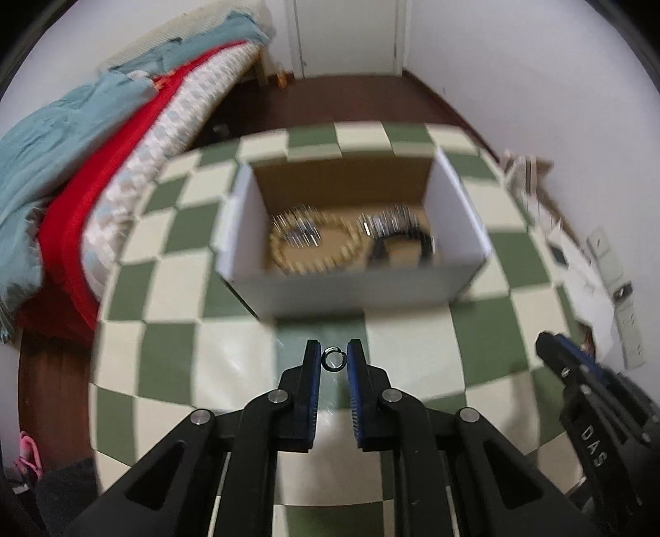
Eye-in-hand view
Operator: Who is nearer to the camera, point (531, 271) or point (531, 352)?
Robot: Looks like point (531, 352).
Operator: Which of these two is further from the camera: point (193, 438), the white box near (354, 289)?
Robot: The white box near (354, 289) is farther.
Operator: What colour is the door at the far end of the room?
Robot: White.
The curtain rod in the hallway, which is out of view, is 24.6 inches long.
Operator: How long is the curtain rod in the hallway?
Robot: The curtain rod in the hallway is 24.6 inches long.
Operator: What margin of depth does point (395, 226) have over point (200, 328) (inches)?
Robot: About 1.5 in further away.
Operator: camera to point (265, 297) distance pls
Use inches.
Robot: Around 6.7 in.
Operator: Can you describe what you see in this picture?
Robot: My black gripper is at a small ring above a green and white checkered surface, with an open box of bracelet-like items ahead and a bed off to the left.
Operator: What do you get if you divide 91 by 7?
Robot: Dividing 91 by 7 gives 13.
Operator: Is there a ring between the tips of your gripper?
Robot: Yes, there is.
